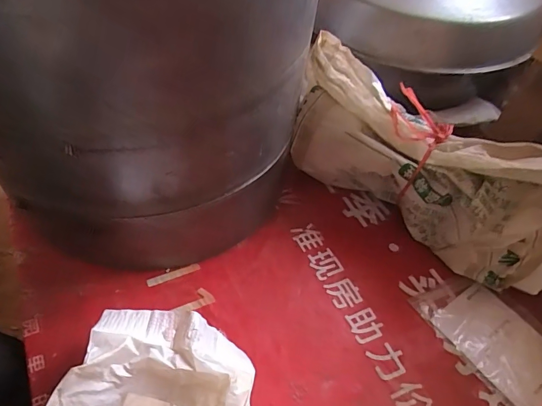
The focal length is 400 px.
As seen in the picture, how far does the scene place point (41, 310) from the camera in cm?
62.4

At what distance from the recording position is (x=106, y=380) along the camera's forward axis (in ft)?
1.606

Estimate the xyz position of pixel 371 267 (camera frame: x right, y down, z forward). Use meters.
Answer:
(0.178, 0.118, 0.725)

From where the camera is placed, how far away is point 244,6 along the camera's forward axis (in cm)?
41.7

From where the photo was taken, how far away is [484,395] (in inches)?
23.37

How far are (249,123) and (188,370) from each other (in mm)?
337

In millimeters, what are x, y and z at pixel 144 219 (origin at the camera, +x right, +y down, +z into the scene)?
(-187, 25, 580)

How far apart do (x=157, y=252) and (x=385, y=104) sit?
0.441 metres

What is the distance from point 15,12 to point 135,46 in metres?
0.100

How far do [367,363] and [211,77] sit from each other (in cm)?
46.9

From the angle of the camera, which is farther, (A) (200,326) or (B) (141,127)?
(A) (200,326)

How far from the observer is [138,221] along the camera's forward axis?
0.582 meters

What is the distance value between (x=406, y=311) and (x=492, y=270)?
142mm

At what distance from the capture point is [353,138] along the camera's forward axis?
2.232 ft

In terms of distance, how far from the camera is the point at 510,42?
868 millimetres

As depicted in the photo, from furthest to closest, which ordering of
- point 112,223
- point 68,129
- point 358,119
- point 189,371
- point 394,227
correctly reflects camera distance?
point 394,227 > point 358,119 > point 112,223 > point 189,371 > point 68,129

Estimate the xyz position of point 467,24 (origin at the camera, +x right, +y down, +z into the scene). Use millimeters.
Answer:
(363, -328, 822)

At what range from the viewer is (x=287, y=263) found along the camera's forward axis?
0.722m

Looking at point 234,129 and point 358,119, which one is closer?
point 234,129

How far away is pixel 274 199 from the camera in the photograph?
29.53 inches

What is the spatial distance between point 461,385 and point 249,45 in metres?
0.561

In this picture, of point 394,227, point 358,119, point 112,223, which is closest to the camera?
point 112,223
